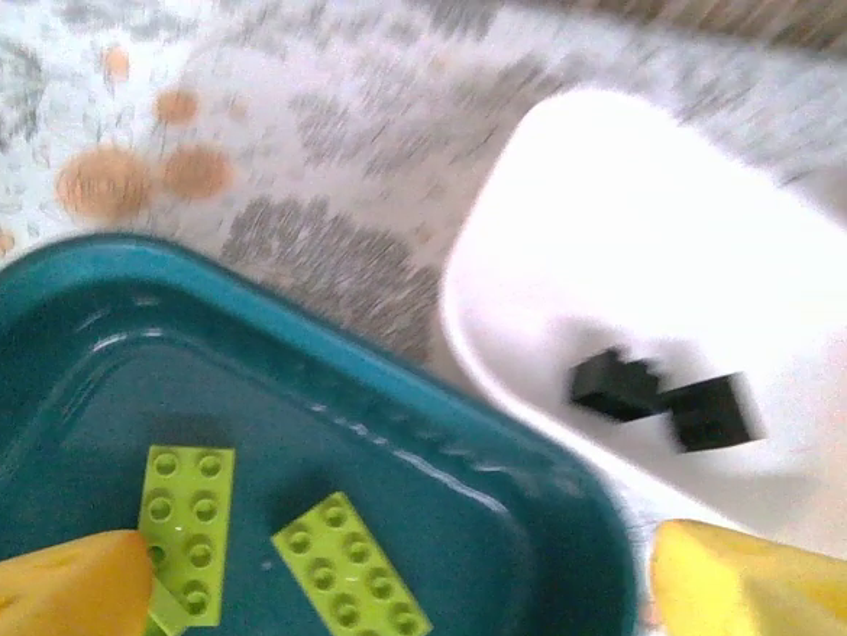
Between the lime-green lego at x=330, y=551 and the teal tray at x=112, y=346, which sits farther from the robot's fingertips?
teal tray
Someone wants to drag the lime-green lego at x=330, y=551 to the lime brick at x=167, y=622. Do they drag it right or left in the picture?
left
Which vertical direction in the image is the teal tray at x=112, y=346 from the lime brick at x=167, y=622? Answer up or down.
up
